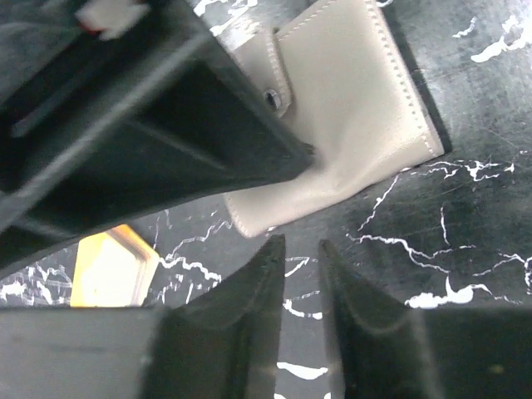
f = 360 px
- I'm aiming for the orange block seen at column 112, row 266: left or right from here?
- From the hand's current position, the orange block seen at column 112, row 266 is to the left.
